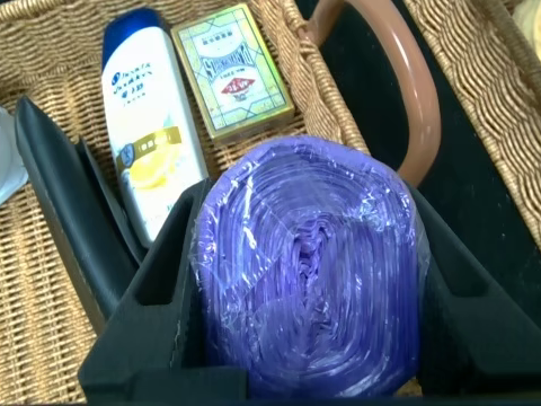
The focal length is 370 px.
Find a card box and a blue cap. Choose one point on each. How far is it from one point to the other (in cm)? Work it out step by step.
Card box: pixel (232, 70), depth ≈ 26.9 cm
Blue cap: pixel (132, 28), depth ≈ 25.8 cm
Gap across the image ≈ 7.6 cm
Depth gap = 26.9 − 25.8 = 1.1 cm
Total distance = √(gap across the image² + depth gap²) = √(7.6² + 1.1²) = 7.7 cm
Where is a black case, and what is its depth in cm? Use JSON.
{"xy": [68, 193], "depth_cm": 19.7}
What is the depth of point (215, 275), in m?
0.078
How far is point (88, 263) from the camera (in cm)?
18.7
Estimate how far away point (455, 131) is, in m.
0.274
